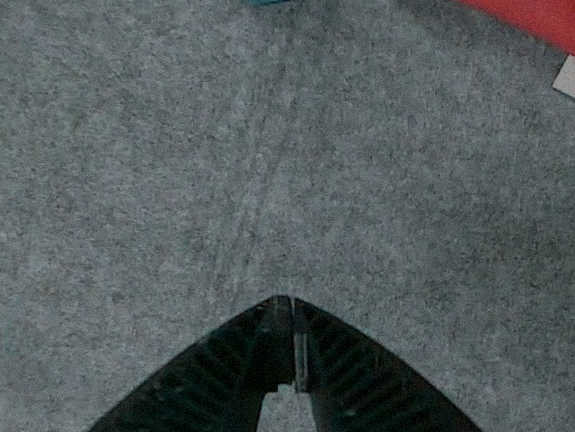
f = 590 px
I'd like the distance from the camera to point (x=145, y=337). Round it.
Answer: 0.22 m.
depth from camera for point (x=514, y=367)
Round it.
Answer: 0.20 m.
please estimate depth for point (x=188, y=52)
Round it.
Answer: 0.22 m.
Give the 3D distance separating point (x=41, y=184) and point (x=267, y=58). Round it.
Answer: 0.10 m.
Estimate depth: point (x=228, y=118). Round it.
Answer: 0.21 m.
